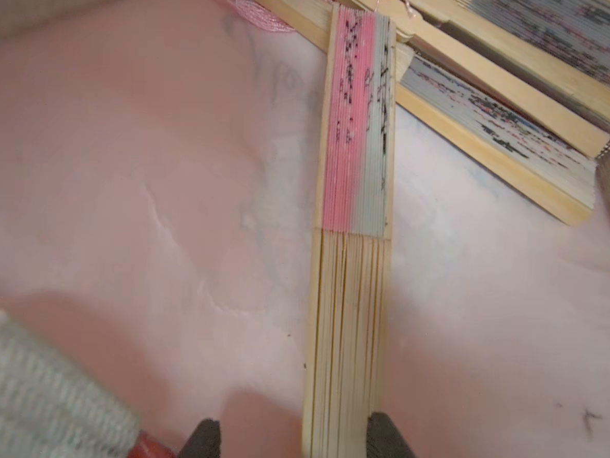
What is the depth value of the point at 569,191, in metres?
0.186 m
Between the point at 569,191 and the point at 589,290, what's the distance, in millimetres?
44 mm
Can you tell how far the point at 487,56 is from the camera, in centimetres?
20.0 cm
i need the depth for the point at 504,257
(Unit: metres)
0.177 m
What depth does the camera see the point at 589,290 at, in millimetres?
183 mm
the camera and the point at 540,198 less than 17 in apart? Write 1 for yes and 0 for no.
1
